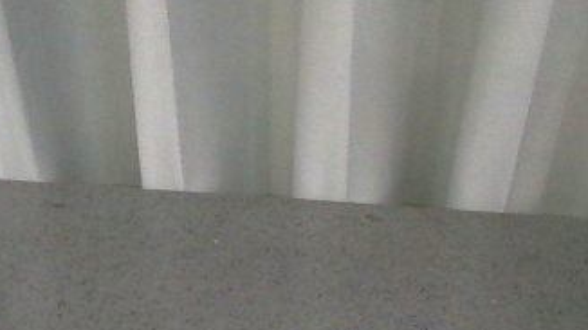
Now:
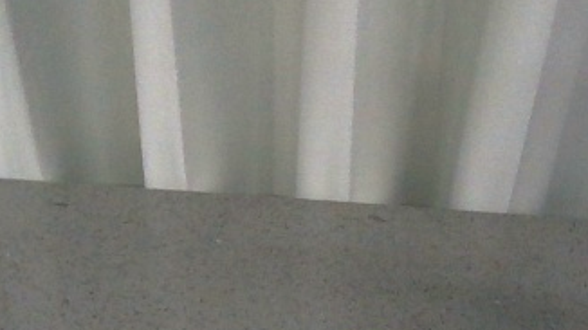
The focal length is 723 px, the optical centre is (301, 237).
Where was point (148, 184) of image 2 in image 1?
[145, 185]
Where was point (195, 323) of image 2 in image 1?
[192, 324]
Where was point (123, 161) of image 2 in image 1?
[120, 162]
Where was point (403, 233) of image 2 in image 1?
[400, 233]
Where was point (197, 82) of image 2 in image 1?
[194, 82]
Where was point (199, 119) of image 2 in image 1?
[196, 120]
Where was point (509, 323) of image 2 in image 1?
[506, 323]
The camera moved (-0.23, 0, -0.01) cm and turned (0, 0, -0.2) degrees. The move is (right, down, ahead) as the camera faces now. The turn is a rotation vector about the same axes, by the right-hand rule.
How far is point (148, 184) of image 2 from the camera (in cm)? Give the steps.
In image 1: (145, 185)
Lens distortion: small
Without the rotation = (145, 185) rotated by (0, 0, 0.2) degrees = (145, 184)
Shift in x = 145 − 148 = -3 px, too small to triangulate
Depth ≈ 68.6 cm
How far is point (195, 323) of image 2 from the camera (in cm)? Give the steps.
In image 1: (192, 324)
Lens distortion: small
Without the rotation = (192, 324) rotated by (0, 0, 0.2) degrees = (192, 324)
Shift in x = 192 − 195 = -3 px, too small to triangulate
Depth ≈ 50.9 cm
